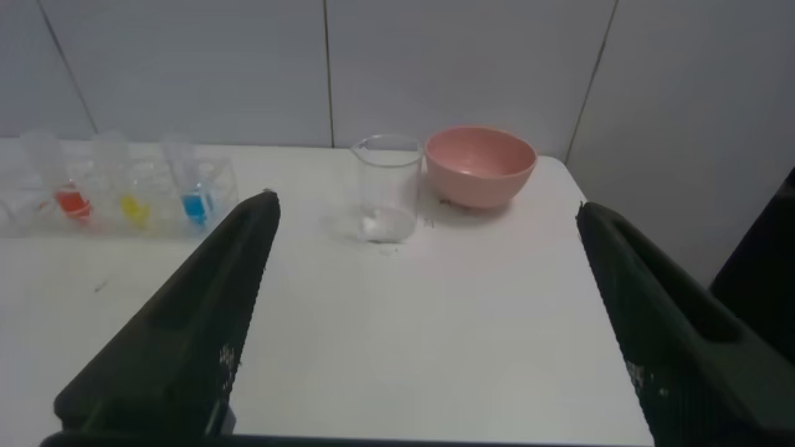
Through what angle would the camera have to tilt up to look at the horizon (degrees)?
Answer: 37°.
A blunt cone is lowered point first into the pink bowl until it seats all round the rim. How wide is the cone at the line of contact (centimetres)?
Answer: 14.3 cm.
